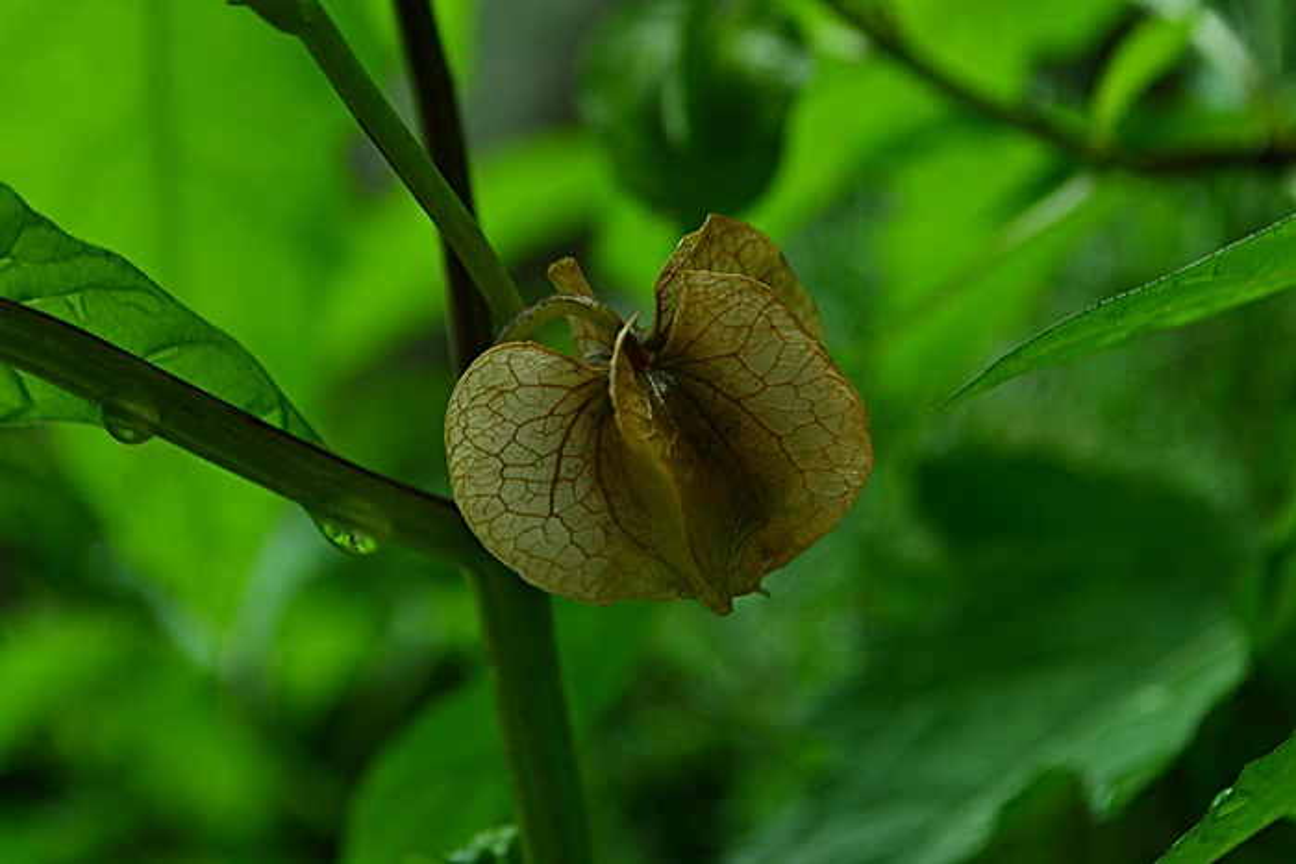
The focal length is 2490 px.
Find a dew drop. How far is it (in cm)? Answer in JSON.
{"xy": [352, 526], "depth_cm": 17.2}
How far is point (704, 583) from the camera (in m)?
0.169
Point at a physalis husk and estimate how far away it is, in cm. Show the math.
Location: (665, 435)
Edge pixels: (465, 517), (832, 365)
Apparent span = √((832 - 465)² + (517 - 365)²) = 397 px
Real span ≈ 2.7 cm
Depth = focal length · real span / apparent span = 2490 · 2.7 / 397 = 16.9 cm
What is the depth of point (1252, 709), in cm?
25.6
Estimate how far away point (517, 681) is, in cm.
17.9
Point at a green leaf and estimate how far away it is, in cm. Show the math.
Location: (1139, 67)
Edge pixels: (1095, 130), (1193, 10)
Apparent span = √((1193 - 1095)² + (130 - 10)²) = 155 px
Real span ≈ 1.9 cm
Depth = focal length · real span / apparent span = 2490 · 1.9 / 155 = 30.5 cm
